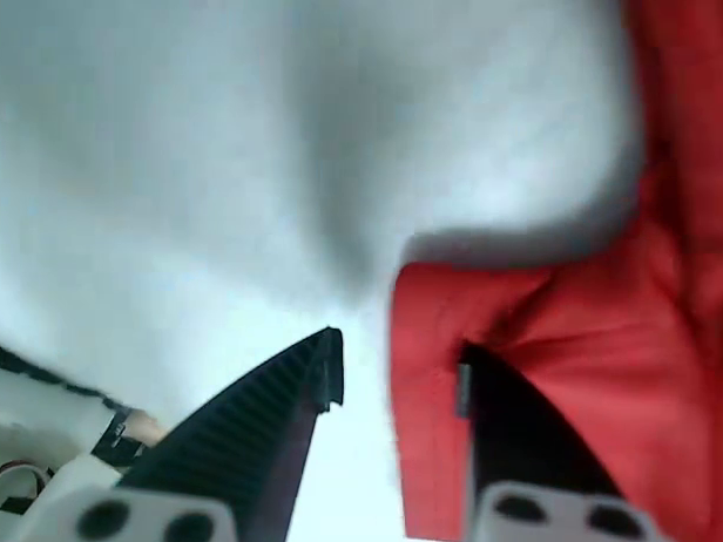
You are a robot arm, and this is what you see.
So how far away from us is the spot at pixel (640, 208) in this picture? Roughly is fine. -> About 0.08 m.
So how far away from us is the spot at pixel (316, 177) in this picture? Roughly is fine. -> About 0.10 m.
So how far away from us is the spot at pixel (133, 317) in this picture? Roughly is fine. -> About 0.15 m.
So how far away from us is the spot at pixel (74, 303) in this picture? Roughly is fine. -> About 0.15 m.
